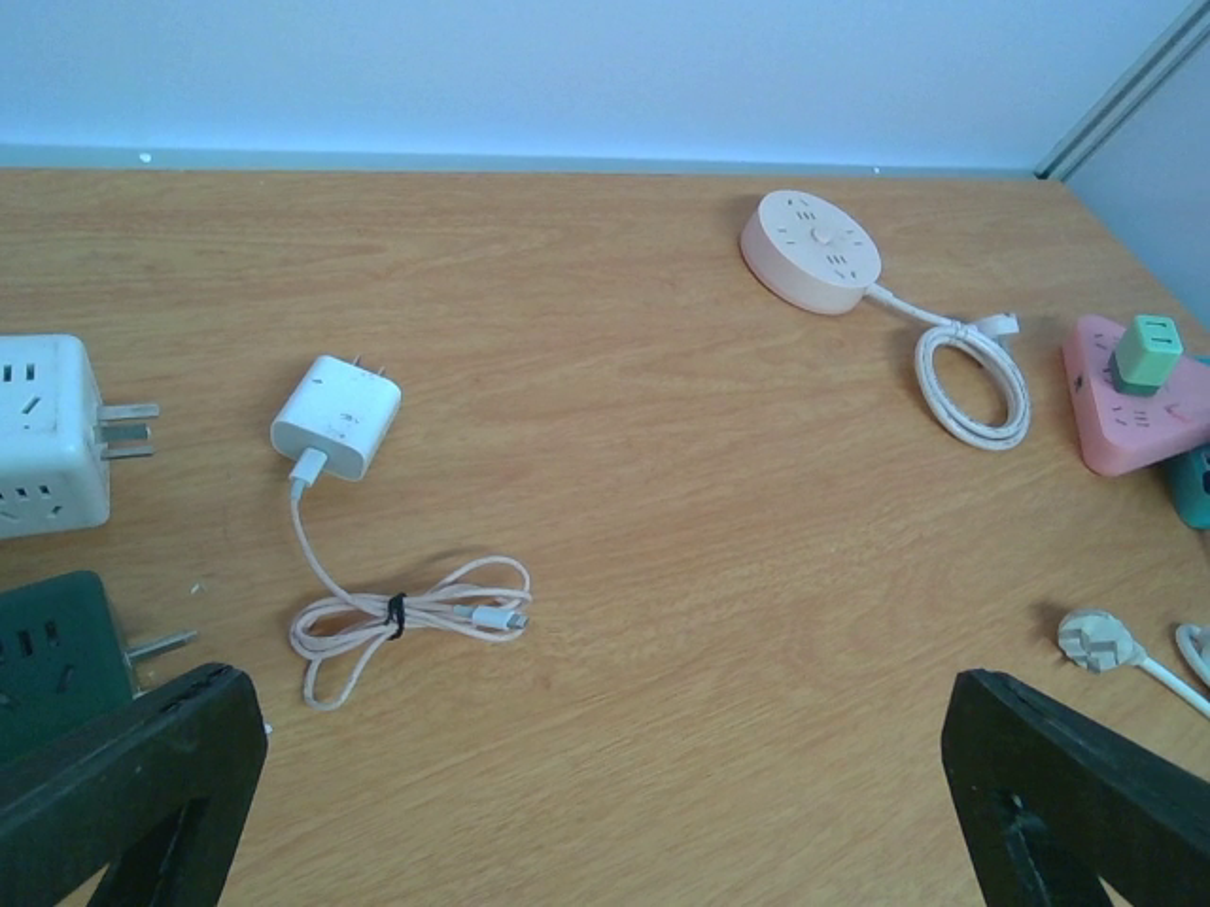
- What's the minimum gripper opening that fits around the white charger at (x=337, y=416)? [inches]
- approximately 1.6 in
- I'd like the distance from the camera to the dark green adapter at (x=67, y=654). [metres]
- approximately 0.210 m
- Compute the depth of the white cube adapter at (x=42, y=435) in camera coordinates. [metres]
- approximately 0.242 m
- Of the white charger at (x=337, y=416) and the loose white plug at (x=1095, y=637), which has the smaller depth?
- the white charger
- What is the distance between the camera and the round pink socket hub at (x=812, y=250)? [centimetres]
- approximately 51.8 cm
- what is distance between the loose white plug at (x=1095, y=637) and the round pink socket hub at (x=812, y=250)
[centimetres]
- approximately 29.6 cm
